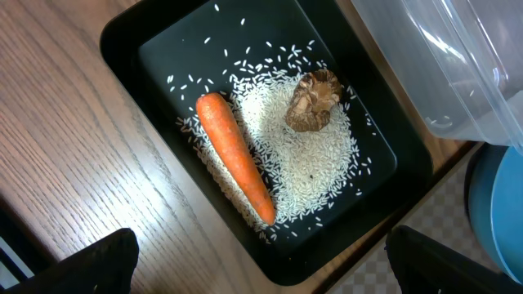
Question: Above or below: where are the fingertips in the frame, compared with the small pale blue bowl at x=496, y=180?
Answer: Below

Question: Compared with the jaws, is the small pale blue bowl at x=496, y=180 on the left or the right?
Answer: Right

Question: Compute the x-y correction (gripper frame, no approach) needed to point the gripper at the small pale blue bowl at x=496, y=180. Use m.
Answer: 0.221 meters to the right, then 0.065 meters down

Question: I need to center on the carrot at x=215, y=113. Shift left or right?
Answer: Left

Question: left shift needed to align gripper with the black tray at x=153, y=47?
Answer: Yep

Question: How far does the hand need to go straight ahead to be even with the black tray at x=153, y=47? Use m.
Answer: 0.190 meters

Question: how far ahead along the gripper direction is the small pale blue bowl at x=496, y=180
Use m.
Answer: 0.139 meters

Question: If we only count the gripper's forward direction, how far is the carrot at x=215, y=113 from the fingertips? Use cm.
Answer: 14.4 centimeters

